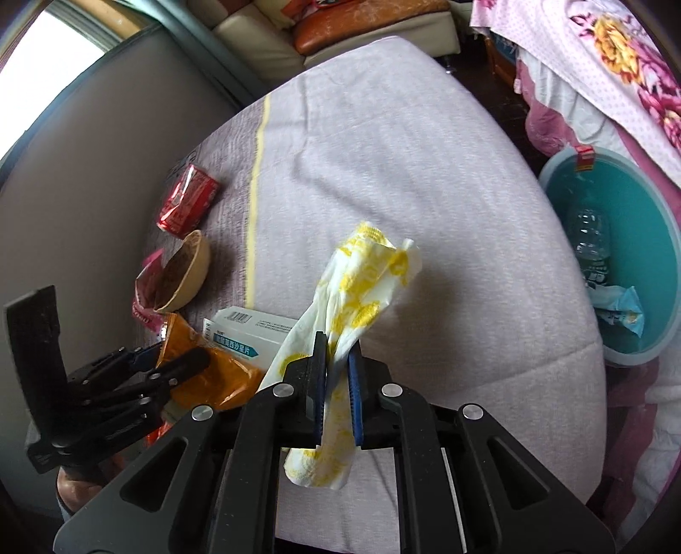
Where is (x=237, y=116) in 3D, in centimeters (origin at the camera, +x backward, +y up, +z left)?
(-40.1, 29.8, 18.5)

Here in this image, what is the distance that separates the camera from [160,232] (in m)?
0.392

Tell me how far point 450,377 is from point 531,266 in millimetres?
87

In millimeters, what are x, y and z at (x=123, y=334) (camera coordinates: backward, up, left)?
(-379, -116, 417)

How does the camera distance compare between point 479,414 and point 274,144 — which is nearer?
point 479,414

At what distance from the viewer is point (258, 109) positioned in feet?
1.208

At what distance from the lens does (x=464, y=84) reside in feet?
2.669

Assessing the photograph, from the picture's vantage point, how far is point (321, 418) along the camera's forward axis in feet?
0.232

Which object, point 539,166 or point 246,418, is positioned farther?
point 539,166

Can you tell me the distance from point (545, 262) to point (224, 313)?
0.821 feet

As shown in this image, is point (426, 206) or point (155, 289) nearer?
point (426, 206)

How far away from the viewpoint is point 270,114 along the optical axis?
338 mm

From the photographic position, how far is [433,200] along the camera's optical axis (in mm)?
179

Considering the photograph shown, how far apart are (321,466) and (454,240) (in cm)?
15.5

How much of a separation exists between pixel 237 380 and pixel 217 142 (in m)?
0.416

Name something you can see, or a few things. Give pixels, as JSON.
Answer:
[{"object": "clear plastic bottle", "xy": [592, 238]}, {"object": "teal bin", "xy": [664, 238]}, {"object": "blue-white wrapper", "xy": [619, 308]}]

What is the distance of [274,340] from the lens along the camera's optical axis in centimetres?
17.5

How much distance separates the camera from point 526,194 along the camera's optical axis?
14.5 cm
